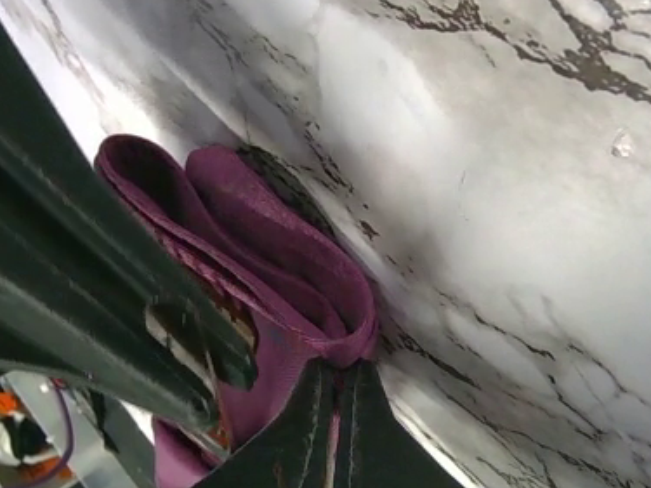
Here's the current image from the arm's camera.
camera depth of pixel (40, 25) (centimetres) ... 22.6
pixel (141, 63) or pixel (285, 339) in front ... pixel (285, 339)
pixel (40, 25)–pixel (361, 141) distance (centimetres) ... 14.9
